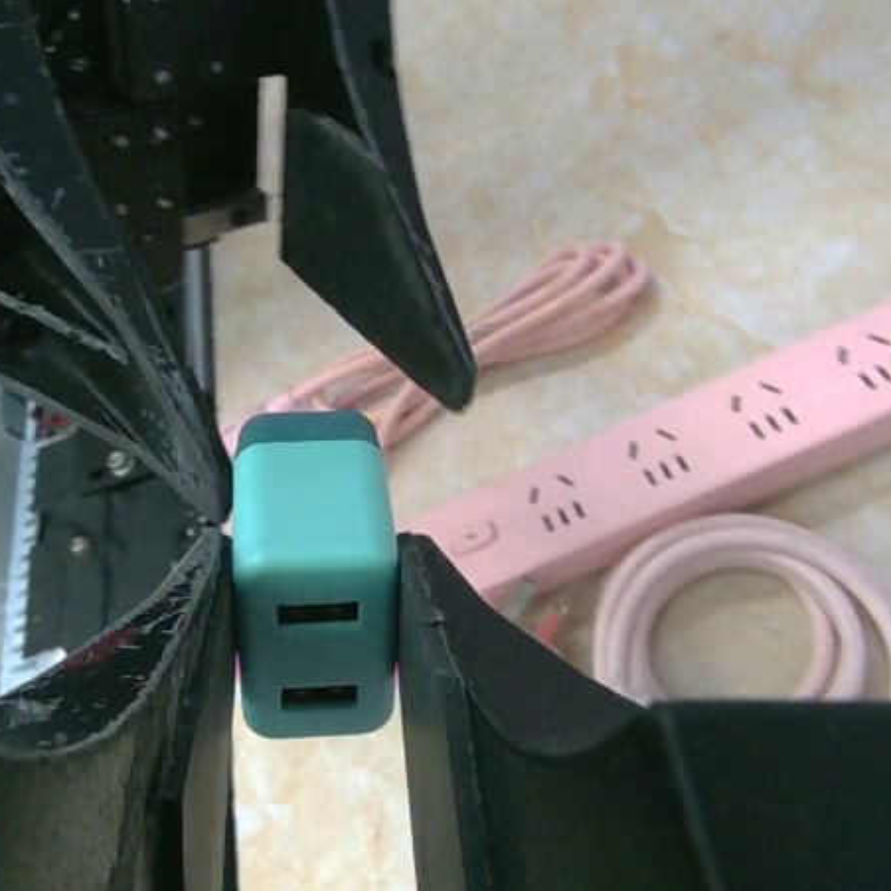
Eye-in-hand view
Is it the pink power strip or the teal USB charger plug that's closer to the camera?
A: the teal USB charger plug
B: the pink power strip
A
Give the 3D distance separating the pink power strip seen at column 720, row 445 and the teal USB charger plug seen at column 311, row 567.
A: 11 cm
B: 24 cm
B
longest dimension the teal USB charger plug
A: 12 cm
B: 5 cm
B
